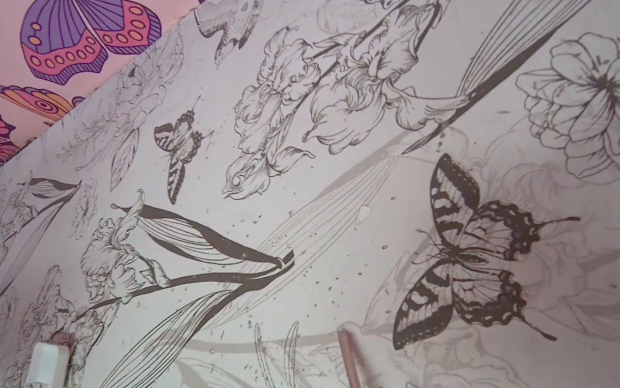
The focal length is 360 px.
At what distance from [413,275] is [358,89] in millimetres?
116

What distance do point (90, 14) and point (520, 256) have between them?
50.6 centimetres

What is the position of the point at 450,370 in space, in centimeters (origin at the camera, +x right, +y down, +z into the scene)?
(6.1, 7.2, 14.9)

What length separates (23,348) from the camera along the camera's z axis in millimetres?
406

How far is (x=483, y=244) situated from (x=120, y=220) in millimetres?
331

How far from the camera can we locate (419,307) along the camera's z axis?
16.5cm

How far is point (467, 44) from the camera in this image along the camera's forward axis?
19.2cm

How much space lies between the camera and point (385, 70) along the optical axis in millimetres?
221

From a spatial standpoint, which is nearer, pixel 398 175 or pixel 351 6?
pixel 398 175

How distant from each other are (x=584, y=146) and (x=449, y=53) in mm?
84

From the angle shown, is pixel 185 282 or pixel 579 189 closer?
pixel 579 189

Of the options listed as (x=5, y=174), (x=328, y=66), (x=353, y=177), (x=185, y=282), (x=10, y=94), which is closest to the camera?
(x=353, y=177)

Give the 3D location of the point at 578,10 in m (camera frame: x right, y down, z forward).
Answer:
(0.124, -0.079, 0.163)

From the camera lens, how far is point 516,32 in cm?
17.8

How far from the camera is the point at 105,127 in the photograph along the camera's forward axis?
0.450 meters

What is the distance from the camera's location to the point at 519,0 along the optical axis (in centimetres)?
18.2

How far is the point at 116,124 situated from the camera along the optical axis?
1.412 feet

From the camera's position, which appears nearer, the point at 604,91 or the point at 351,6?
the point at 604,91

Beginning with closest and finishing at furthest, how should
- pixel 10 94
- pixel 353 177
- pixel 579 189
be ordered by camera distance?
pixel 579 189 < pixel 353 177 < pixel 10 94

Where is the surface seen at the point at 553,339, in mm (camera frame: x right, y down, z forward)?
(95, 53, 130)

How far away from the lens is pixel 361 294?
18.5 cm

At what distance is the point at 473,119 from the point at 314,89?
11.4cm

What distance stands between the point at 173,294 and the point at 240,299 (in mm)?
73
